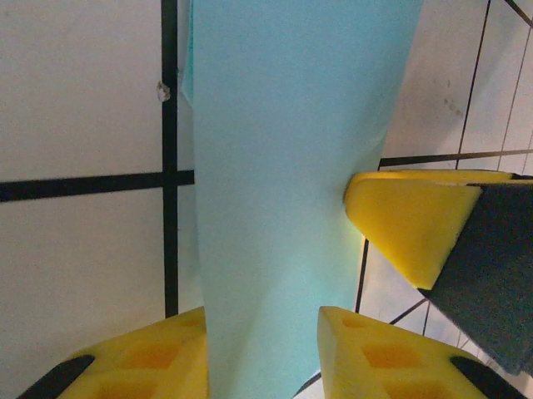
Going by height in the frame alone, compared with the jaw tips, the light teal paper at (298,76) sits higher.
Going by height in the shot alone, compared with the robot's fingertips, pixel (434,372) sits lower.
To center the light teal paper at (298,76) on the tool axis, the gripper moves 1 cm to the right and 6 cm up.
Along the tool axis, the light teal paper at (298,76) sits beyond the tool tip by 4 cm.
